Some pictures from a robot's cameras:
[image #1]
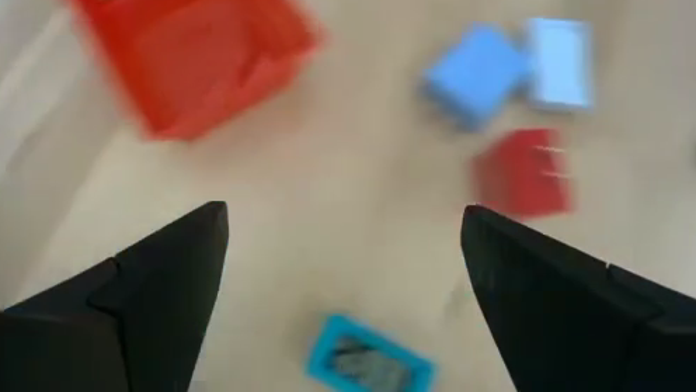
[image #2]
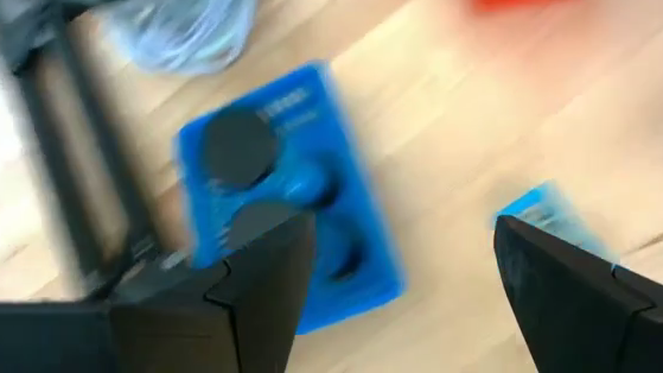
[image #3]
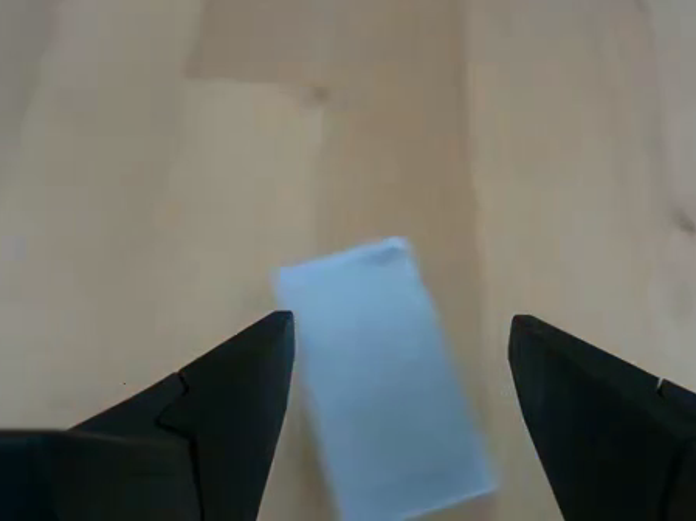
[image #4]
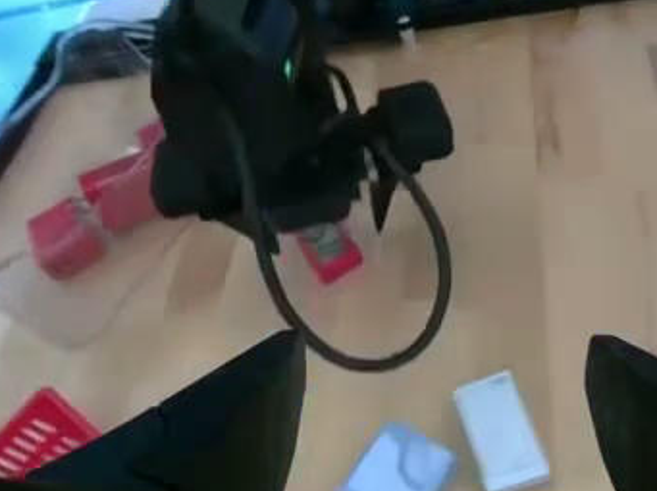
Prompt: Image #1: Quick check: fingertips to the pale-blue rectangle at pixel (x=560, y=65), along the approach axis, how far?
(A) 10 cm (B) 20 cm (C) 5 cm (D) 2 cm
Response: (B)

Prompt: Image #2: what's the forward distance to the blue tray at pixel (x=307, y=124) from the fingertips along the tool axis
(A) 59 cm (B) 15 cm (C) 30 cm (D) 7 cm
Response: (B)

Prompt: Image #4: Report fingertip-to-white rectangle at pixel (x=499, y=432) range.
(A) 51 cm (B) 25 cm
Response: (B)

